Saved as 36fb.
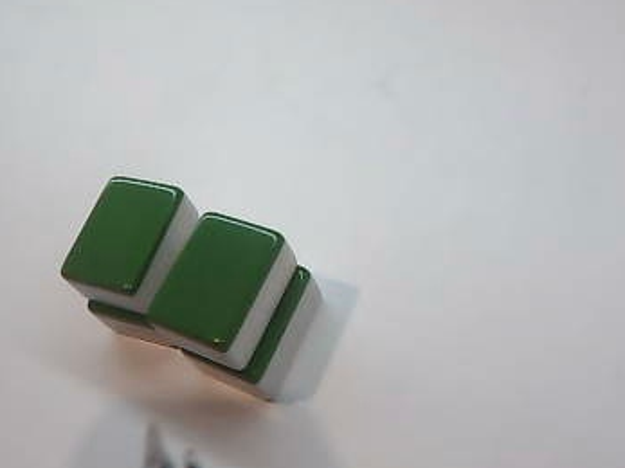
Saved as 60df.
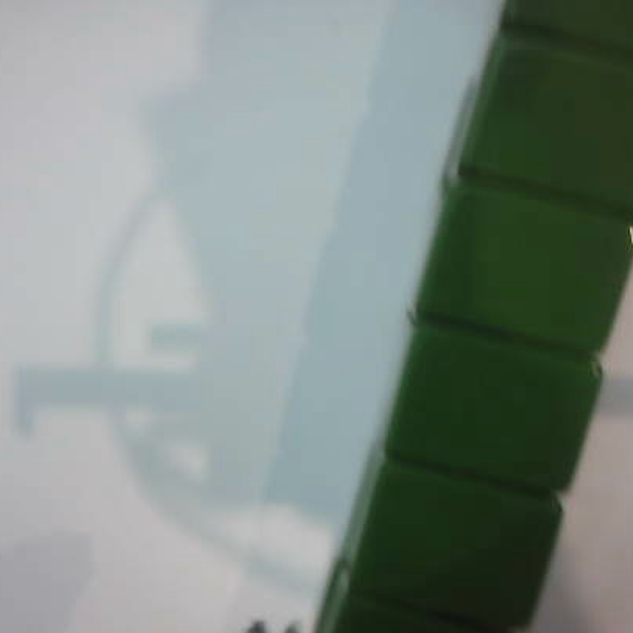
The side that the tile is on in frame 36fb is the left.
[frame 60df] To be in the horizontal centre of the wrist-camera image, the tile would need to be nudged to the left.
